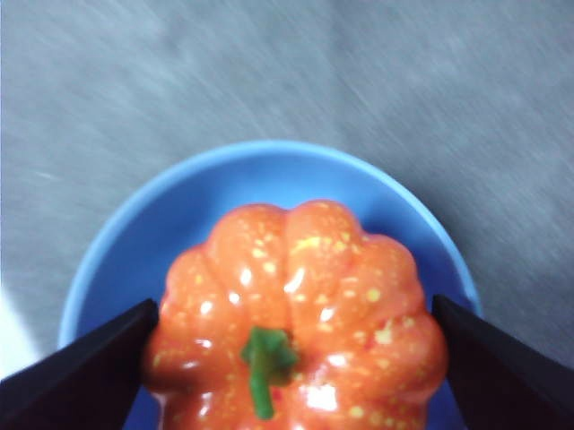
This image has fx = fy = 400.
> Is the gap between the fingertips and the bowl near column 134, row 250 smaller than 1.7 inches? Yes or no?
no
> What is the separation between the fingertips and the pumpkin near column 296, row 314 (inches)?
1.3 inches
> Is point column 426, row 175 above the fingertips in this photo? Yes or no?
yes
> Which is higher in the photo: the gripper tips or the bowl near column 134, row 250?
the bowl near column 134, row 250
